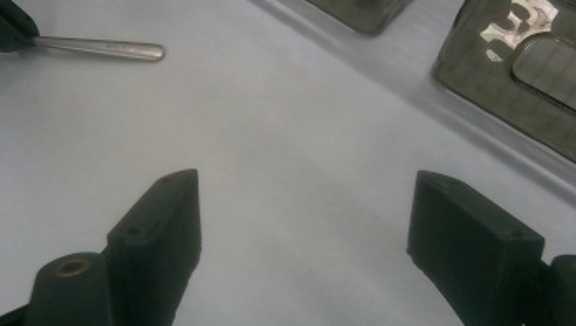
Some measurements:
Q: From the fork at pixel [100, 48], how far is the point at [321, 63]?
A: Close to 15cm.
Q: Between the point at [469, 80] and the point at [409, 128], how far is it?
A: Best guess: 4cm.
Q: Estimate the distance that separates the point at [515, 134] and the point at [260, 131].
A: About 14cm, straight-line.
Q: Between the fork at pixel [100, 48] and the point at [515, 134], which is at greater depth?
A: My answer is the fork at pixel [100, 48].
Q: The point at [321, 63] — depth?
A: About 23cm.
Q: what is distance of the point at [409, 128] to the camera
A: The camera is 21cm from the point at [409, 128].
Q: Report the depth value at the point at [260, 131].
A: That's 21cm.
Q: Checking: how far is the point at [469, 80] from my camera right now?
A: I'd say 20cm.
